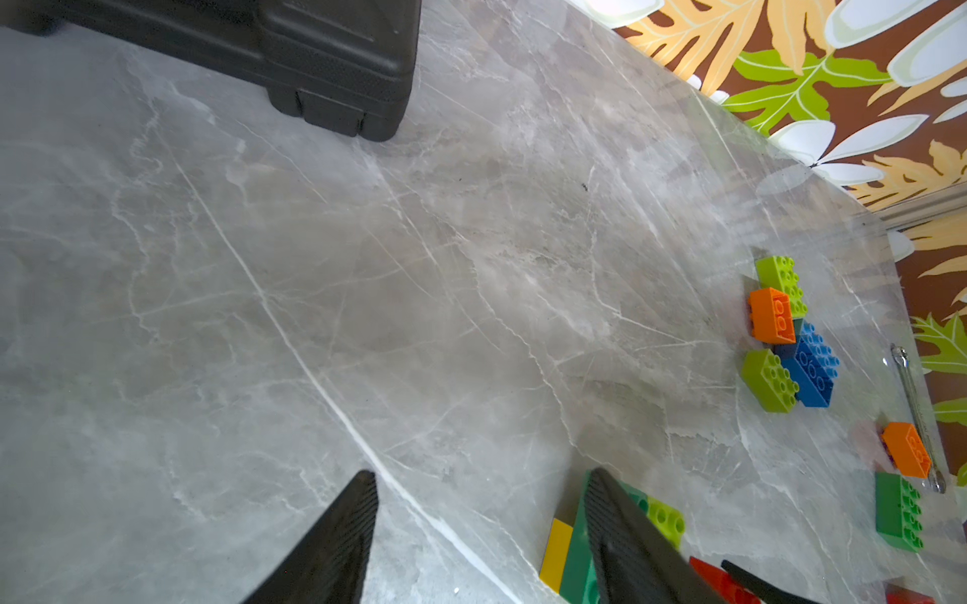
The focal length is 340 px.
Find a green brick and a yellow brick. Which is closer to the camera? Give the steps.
Green brick: pixel (773, 388), depth ≈ 31.3 cm
Yellow brick: pixel (559, 542), depth ≈ 20.3 cm
Comparison: 20.3 < 31.3
Closer to the camera: yellow brick
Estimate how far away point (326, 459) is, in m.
0.17
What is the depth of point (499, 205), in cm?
25.2
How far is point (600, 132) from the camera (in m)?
0.32
